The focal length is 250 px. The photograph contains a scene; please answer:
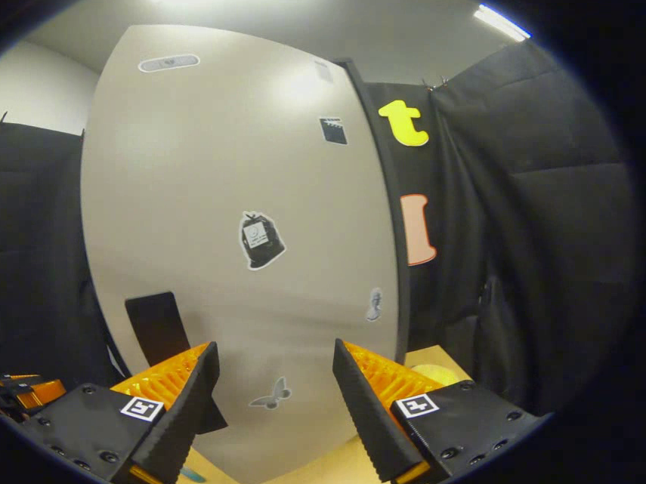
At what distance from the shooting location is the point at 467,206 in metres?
0.854

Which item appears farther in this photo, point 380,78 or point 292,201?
point 380,78

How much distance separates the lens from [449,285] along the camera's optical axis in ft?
2.897

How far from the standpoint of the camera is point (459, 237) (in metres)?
0.872

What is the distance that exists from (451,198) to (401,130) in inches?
14.54

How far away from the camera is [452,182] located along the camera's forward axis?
0.880 m

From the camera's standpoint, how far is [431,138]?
88.4 centimetres

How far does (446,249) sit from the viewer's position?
88.8 cm

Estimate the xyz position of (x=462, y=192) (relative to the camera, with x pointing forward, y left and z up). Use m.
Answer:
(0.862, -0.589, 0.223)

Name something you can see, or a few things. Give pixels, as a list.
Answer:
- dark handle (157,325)
- table (318,480)

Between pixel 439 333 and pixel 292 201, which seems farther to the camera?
pixel 439 333

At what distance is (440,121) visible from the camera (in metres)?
0.885

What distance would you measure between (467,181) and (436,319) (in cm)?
64.7

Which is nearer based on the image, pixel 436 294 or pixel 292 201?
pixel 292 201

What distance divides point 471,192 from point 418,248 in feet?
1.172

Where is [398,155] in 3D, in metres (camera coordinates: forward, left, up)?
(0.870, -0.312, 0.378)

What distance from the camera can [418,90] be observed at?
884mm

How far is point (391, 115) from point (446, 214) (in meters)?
0.510
